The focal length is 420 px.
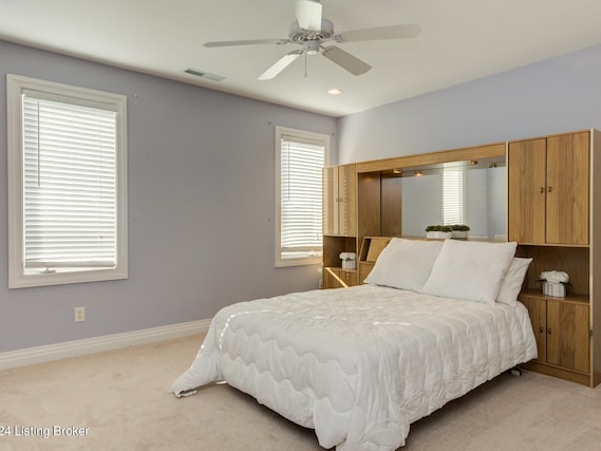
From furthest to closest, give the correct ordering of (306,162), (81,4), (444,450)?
(306,162) → (81,4) → (444,450)

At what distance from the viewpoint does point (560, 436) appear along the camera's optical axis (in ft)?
7.53

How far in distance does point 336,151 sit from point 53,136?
130 inches

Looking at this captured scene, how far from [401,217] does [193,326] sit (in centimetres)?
257

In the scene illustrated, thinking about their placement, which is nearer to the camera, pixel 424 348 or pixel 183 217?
pixel 424 348

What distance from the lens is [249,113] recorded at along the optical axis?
190 inches

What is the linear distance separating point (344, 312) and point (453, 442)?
38.1 inches

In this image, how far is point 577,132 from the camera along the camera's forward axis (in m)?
3.03

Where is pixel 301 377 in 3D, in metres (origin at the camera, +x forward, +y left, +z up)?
(2.24, -0.01, -0.80)

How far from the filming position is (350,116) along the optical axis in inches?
216

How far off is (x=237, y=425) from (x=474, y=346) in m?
1.52

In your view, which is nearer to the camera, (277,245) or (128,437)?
(128,437)

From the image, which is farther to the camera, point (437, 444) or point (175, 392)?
point (175, 392)

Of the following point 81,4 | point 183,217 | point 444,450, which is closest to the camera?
point 444,450

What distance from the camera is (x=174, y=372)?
131 inches

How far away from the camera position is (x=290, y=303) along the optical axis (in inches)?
121

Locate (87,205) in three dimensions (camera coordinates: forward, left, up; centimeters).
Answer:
(377, 188, 18)

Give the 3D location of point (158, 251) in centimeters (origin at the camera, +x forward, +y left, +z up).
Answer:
(418, 138, -26)

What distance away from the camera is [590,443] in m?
2.23

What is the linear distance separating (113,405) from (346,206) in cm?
311

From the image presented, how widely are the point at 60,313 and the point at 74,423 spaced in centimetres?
141

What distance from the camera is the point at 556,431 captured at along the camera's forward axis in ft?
7.71

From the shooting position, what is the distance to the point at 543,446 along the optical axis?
220 cm
